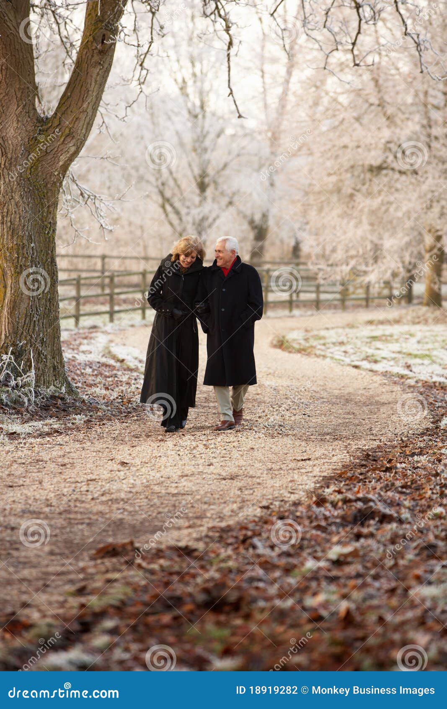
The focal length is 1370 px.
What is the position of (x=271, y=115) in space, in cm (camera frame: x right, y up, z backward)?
(183, 905, -5194)

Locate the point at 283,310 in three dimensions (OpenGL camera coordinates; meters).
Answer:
(2.05, 1.49, -46.47)

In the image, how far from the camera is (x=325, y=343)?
3039 centimetres

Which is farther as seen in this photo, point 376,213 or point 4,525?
point 376,213

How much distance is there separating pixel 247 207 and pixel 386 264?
1650 centimetres

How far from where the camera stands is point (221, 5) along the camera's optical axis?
54.5 ft

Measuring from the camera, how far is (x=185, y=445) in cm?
1274

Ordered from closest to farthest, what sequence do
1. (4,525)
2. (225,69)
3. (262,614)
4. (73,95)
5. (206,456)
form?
(262,614), (4,525), (206,456), (73,95), (225,69)

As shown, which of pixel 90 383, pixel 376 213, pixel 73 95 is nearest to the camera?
pixel 73 95

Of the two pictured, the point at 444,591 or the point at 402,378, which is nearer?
the point at 444,591

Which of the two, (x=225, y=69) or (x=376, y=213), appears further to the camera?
(x=225, y=69)

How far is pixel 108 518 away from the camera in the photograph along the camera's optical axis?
8883 millimetres

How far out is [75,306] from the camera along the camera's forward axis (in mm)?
34094

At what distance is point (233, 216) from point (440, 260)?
1526cm

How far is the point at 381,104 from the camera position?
120 feet

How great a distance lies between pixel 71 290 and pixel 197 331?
35751 mm

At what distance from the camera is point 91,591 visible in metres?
6.85

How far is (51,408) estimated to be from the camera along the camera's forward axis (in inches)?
598

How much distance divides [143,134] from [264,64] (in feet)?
19.6

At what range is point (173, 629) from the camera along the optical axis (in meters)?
6.12

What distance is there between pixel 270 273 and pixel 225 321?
34.4 m

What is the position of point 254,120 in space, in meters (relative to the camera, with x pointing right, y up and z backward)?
(1.16, 8.79, -51.41)

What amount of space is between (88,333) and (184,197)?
19639 mm
